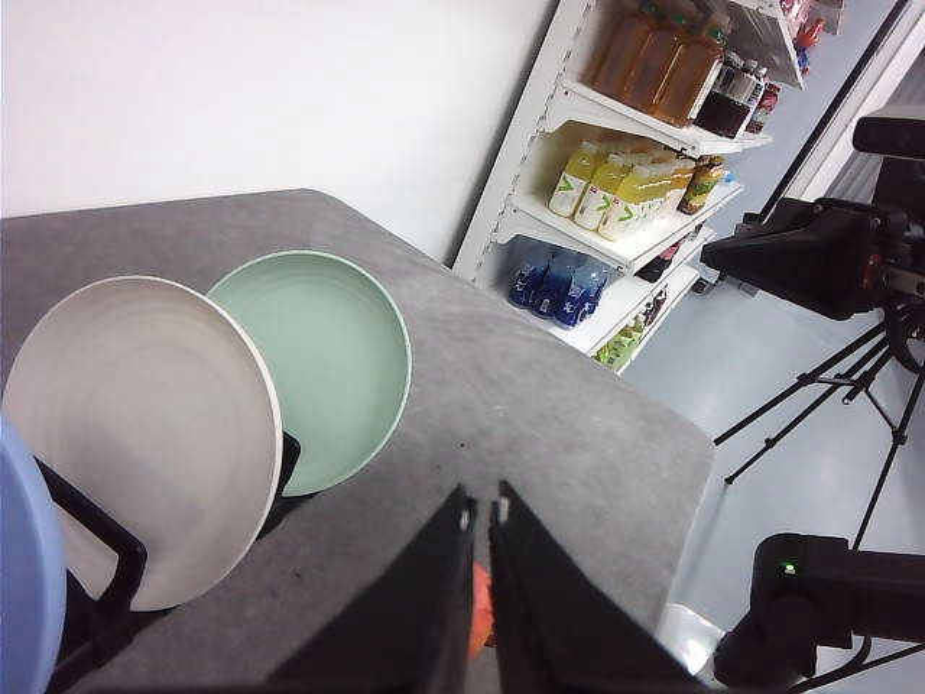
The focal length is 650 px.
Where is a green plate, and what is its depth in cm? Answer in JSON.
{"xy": [325, 326], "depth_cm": 56.8}
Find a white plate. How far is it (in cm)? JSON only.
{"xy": [139, 393], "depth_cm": 43.6}
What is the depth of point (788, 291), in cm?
37.8
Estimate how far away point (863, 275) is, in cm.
36.0
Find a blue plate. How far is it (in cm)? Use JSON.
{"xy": [33, 579], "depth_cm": 26.7}
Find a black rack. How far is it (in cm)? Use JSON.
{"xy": [101, 625], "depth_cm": 39.1}
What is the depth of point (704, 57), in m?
1.63
